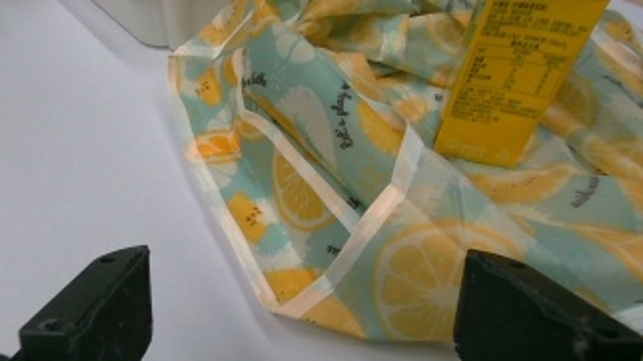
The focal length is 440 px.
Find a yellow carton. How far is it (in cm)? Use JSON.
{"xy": [528, 34], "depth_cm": 17.5}
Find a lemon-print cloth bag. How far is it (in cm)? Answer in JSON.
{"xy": [354, 214], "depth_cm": 16.5}
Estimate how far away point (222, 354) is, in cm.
16.1
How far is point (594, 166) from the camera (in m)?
0.21
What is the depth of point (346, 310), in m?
0.16
